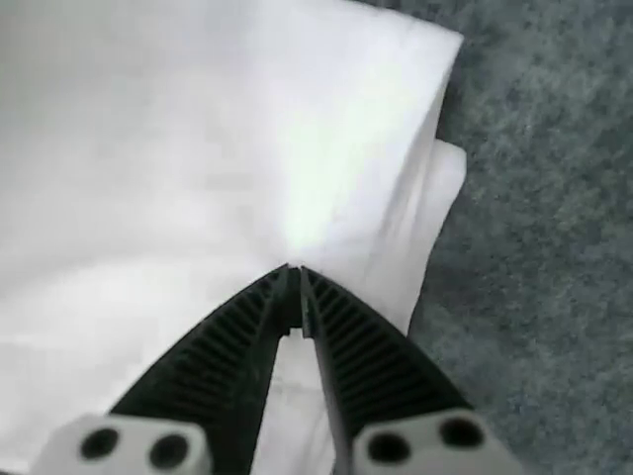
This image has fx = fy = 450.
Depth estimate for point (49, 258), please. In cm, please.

14.5 cm

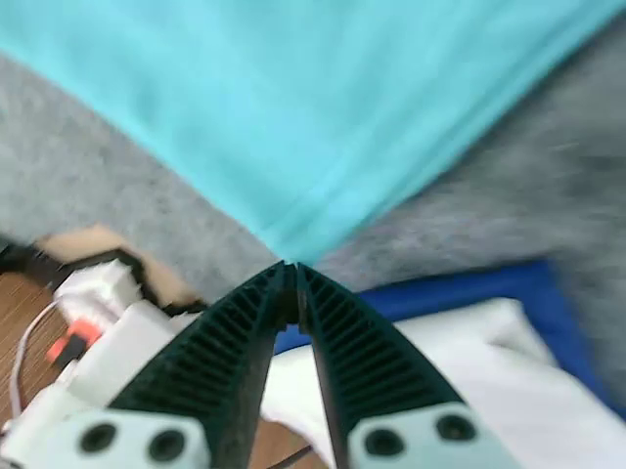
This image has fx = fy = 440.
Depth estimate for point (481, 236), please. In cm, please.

15.5 cm

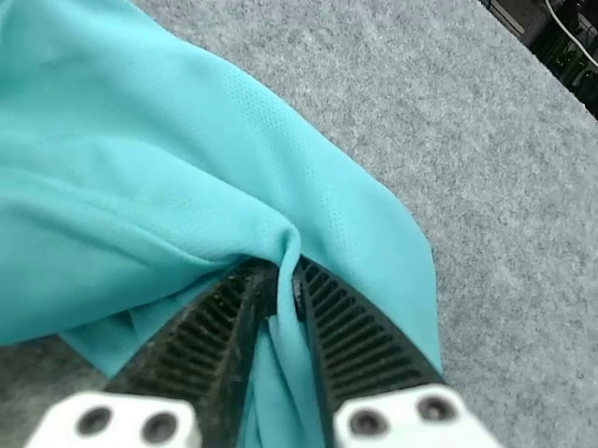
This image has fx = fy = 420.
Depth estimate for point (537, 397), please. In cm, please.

18.5 cm

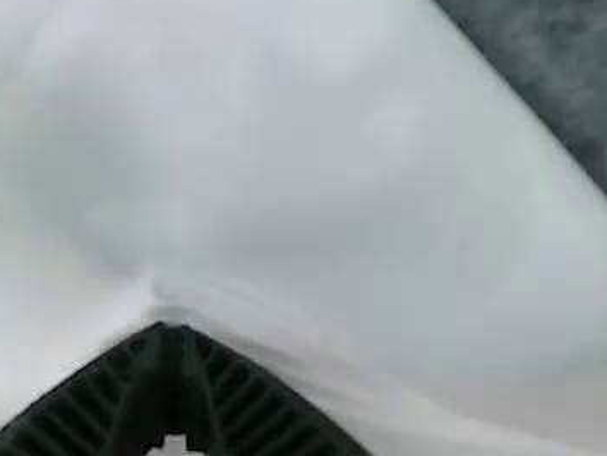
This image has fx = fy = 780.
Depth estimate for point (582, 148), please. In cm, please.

11.5 cm

